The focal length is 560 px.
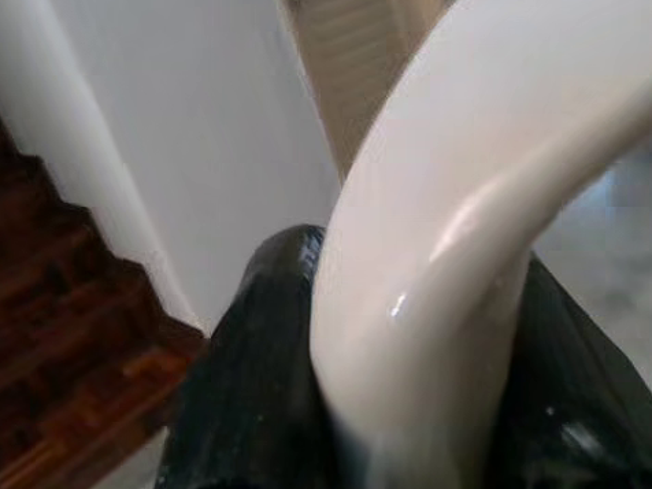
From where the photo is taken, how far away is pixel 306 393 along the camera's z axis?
2.40 inches

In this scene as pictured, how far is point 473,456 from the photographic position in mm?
64

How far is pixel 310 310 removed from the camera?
2.62 inches

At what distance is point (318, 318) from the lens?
0.203ft

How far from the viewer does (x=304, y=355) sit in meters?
0.064

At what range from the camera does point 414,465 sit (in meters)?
0.061

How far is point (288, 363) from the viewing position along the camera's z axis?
0.063 meters

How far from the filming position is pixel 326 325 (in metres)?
0.060

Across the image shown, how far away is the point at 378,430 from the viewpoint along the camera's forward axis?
0.191 ft
